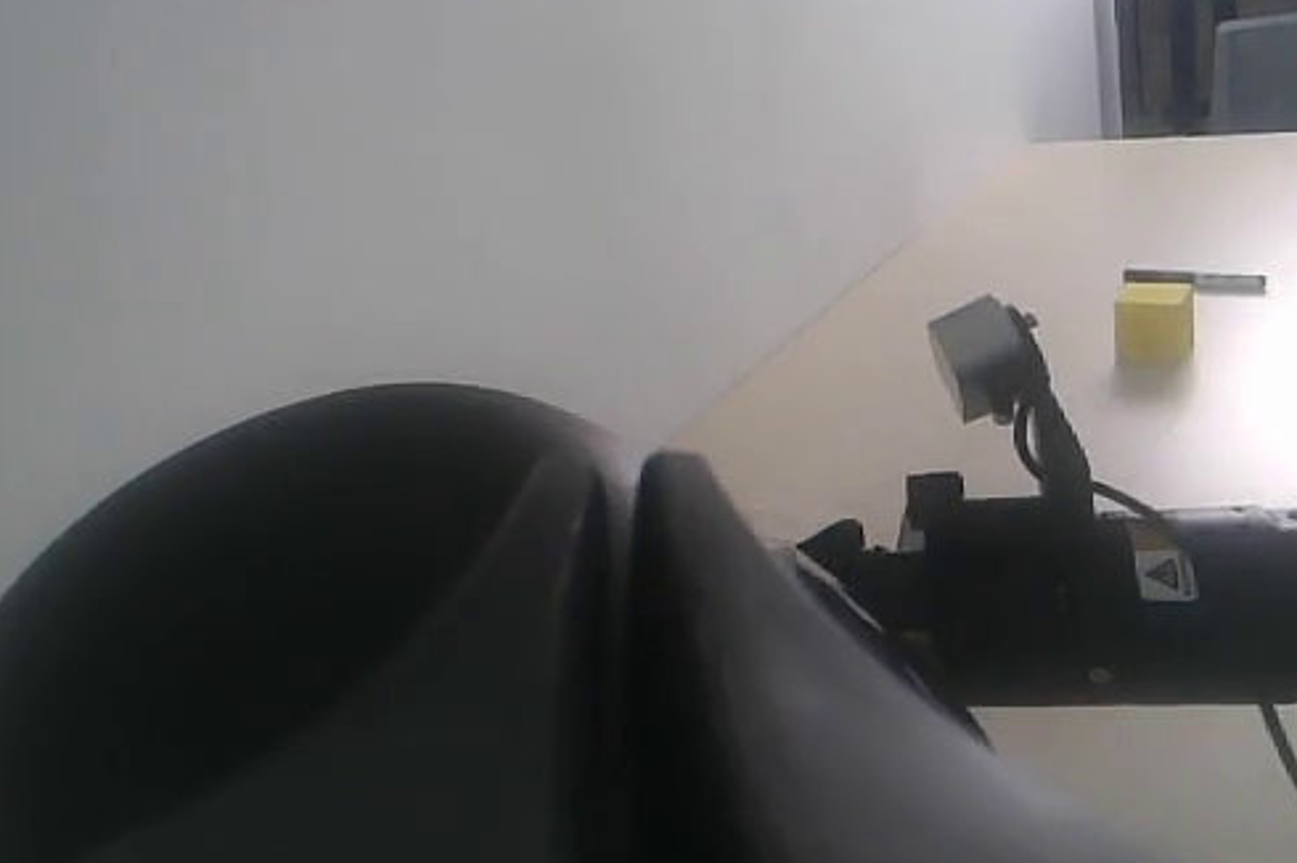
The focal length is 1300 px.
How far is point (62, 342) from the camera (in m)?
0.690
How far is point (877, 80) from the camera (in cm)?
149.0
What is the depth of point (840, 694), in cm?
7.6
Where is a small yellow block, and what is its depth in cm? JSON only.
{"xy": [1152, 311], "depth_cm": 117.6}
